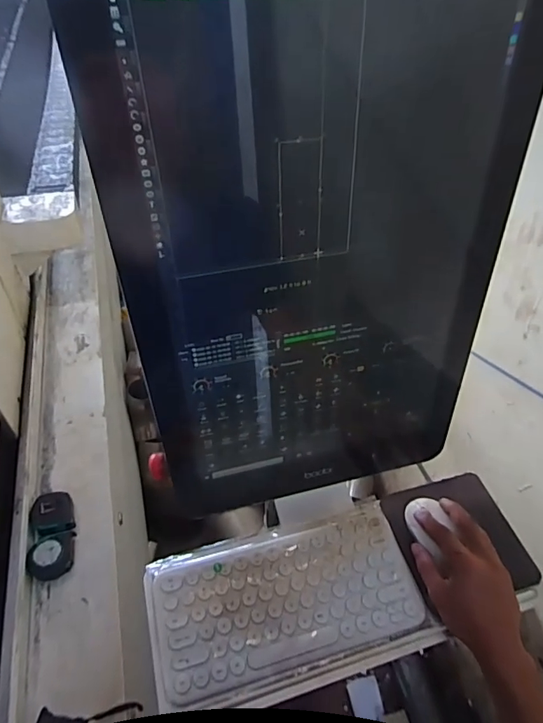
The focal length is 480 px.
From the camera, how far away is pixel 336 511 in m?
0.618

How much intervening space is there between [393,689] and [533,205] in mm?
1385

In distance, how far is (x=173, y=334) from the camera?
39.4cm

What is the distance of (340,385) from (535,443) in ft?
1.990

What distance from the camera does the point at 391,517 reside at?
1.981 feet

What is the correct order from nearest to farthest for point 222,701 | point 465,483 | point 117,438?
point 222,701, point 465,483, point 117,438

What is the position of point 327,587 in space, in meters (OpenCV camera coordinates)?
(0.063, 0.256, 0.538)

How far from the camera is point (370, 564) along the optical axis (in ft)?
1.821

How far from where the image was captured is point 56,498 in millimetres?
922

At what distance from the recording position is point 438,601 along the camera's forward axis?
0.522 metres

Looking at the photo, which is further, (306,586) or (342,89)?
(306,586)

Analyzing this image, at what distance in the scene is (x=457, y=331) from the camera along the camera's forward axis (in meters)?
0.473

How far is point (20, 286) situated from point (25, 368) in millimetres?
258

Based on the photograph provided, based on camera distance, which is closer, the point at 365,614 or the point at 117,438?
the point at 365,614

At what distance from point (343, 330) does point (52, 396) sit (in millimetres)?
956

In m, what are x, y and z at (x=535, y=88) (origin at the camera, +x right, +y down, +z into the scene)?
(0.192, -0.199, 0.346)

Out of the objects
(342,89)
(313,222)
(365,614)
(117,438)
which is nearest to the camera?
(342,89)

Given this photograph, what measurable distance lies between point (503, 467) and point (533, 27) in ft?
2.841

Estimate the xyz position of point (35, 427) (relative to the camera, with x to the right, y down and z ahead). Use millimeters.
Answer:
(-530, 149, 1066)

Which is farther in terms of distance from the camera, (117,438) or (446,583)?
(117,438)

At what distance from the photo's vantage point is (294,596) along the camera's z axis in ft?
1.739

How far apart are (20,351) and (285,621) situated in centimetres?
102.9

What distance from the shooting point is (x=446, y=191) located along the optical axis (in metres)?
0.382
